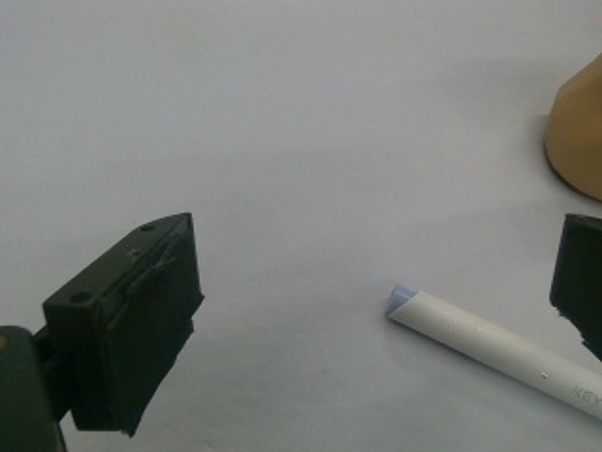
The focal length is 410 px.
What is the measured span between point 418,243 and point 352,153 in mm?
50

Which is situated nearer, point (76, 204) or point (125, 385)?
point (125, 385)

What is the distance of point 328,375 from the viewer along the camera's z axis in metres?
0.127

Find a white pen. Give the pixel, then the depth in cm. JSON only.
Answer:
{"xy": [508, 355], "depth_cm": 12.5}

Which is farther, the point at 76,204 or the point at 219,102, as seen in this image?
the point at 219,102

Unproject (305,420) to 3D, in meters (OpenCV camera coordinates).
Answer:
(0.002, 0.057, 0.119)

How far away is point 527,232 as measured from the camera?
0.164 m

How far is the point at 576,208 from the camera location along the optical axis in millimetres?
174

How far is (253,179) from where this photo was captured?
166 mm

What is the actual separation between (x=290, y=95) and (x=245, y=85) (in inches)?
0.85

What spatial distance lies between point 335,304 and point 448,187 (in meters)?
0.076

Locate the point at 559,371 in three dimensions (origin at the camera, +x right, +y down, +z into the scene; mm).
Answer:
(82, 46, 123)

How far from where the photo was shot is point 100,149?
167 mm

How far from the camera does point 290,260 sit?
0.483 feet

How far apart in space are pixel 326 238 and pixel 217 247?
0.040 m

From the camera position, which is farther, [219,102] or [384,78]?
[384,78]

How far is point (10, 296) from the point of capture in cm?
13.3

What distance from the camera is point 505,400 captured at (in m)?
0.126
